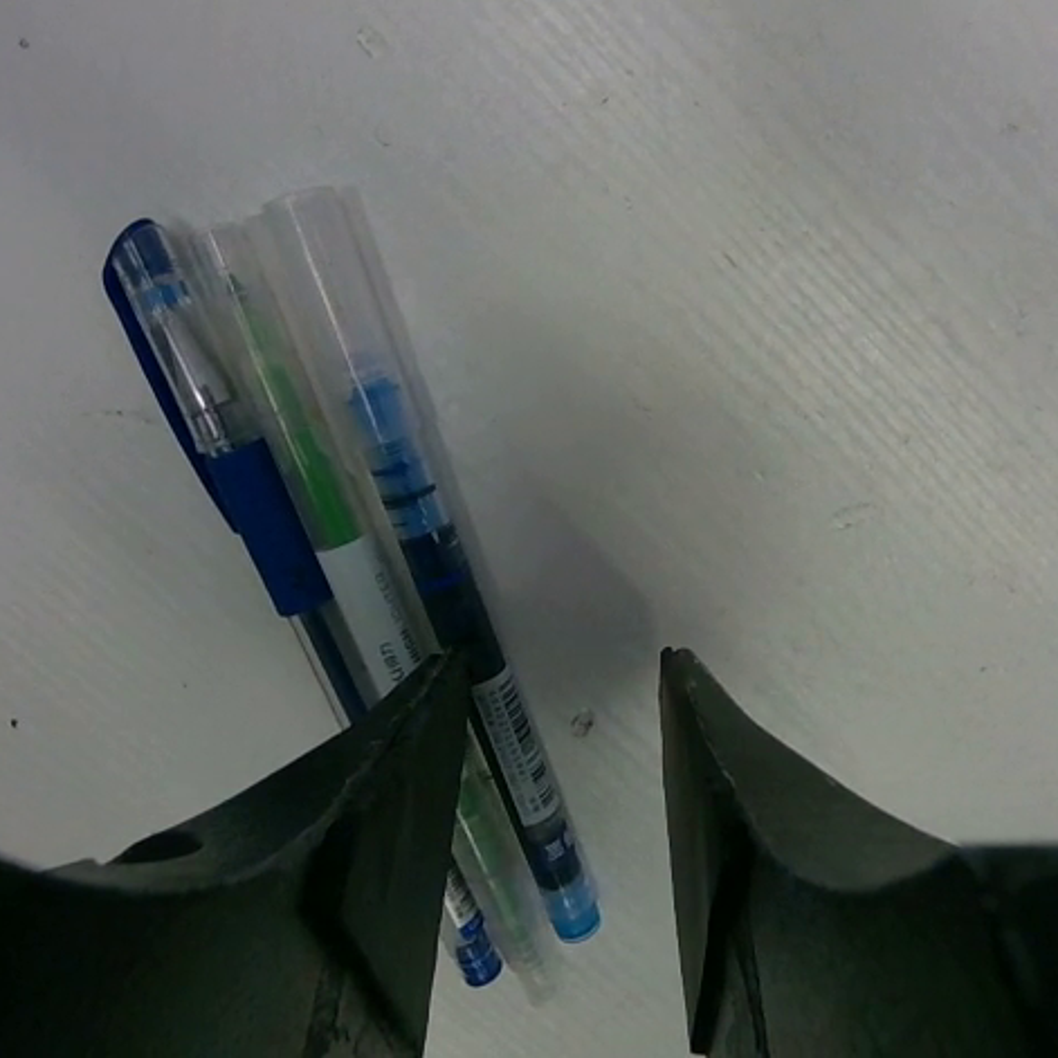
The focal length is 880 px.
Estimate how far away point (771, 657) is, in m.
0.160
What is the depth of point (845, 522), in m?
0.154
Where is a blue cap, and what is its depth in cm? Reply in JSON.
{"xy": [571, 906], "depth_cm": 16.7}
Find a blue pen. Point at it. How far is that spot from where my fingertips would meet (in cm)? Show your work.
Where the fingertips would meet: at (574, 670), depth ≈ 14.8 cm
Blue pen: at (317, 250), depth ≈ 13.9 cm
Ahead = object depth - fingertip depth = 13.9 - 14.8 = -0.9 cm
Right of the fingertips ≈ -4.0 cm
Down from the fingertips ≈ -6.8 cm
Total distance = √(ahead² + right² + down²) = √((-0.9)² + (-4.0)² + (-6.8)²) = 7.9 cm
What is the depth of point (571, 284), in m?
0.142
